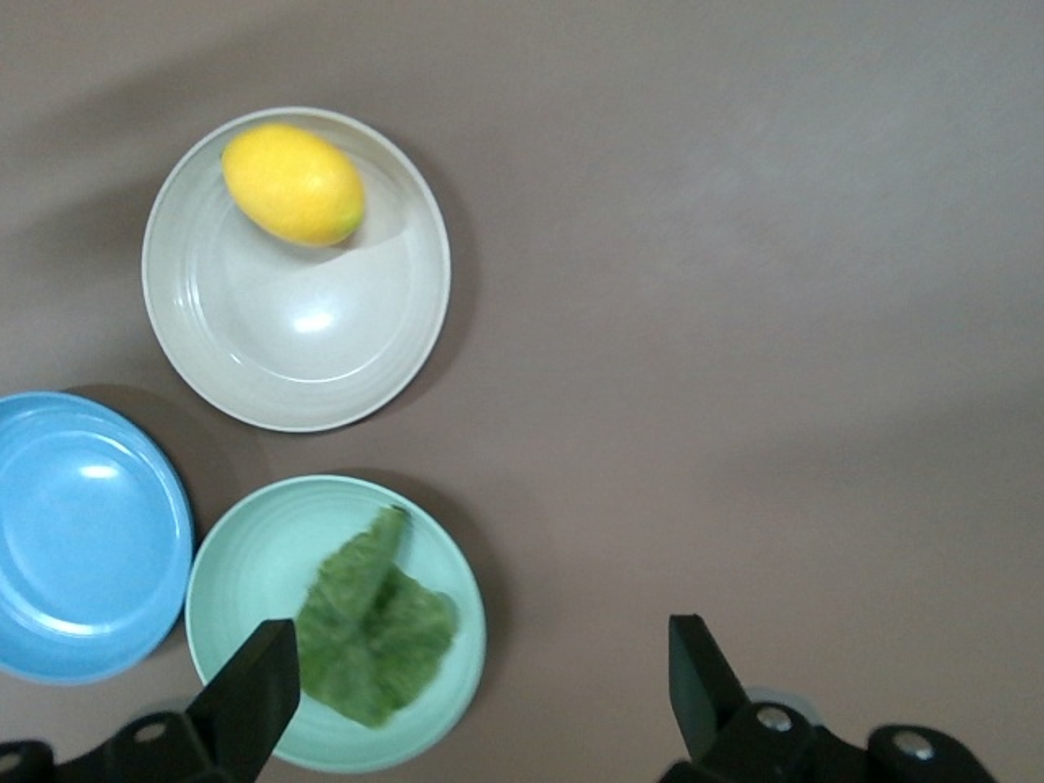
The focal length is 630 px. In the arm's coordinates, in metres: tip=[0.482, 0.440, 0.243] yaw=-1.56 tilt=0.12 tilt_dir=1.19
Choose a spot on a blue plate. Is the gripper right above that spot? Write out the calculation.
Blue plate: pixel (95, 517)
Going straight down, the gripper lands at: (548, 460)
Error right in the image: about -0.303 m
Error up in the image: about -0.037 m
Image right, in the arm's axes = (cos(yaw), sin(yaw)) = (cos(-1.56), sin(-1.56)) = (0.011, -1.000)
Image up, in the arm's axes = (-sin(yaw), cos(yaw)) = (1.000, 0.011)
Move = error right * image right + error up * image up = -0.303 * (0.011, -1.000) + (-0.037) * (1.000, 0.011) = (-0.040, 0.303) m
Target = tip + move = (0.482, 0.440) + (-0.040, 0.303) = (0.442, 0.743) m
Length of the move = sqrt((-0.040)^2 + 0.303^2) = 0.306 m
Lined up (within 0.02 m)? 0.306 >= 0.02, so no
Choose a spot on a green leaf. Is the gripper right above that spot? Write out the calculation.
Green leaf: pixel (376, 632)
Going straight down, the gripper lands at: (548, 460)
Error right in the image: about -0.109 m
Error up in the image: about -0.108 m
Image right, in the arm's axes = (cos(yaw), sin(yaw)) = (cos(-1.56), sin(-1.56)) = (0.011, -1.000)
Image up, in the arm's axes = (-sin(yaw), cos(yaw)) = (1.000, 0.011)
Move = error right * image right + error up * image up = -0.109 * (0.011, -1.000) + (-0.108) * (1.000, 0.011) = (-0.109, 0.108) m
Target = tip + move = (0.482, 0.440) + (-0.109, 0.108) = (0.373, 0.548) m
Length of the move = sqrt((-0.109)^2 + 0.108^2) = 0.153 m
Lined up (within 0.02 m)? 0.153 >= 0.02, so no
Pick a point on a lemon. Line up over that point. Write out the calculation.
Lemon: pixel (291, 180)
Going straight down, the gripper lands at: (548, 460)
Error right in the image: about -0.129 m
Error up in the image: about 0.163 m
Image right, in the arm's axes = (cos(yaw), sin(yaw)) = (cos(-1.56), sin(-1.56)) = (0.011, -1.000)
Image up, in the arm's axes = (-sin(yaw), cos(yaw)) = (1.000, 0.011)
Move = error right * image right + error up * image up = -0.129 * (0.011, -1.000) + 0.163 * (1.000, 0.011) = (0.162, 0.131) m
Target = tip + move = (0.482, 0.440) + (0.162, 0.131) = (0.644, 0.571) m
Length of the move = sqrt(0.162^2 + 0.131^2) = 0.208 m
Already lined up (within 0.02 m)? 0.208 >= 0.02, so no
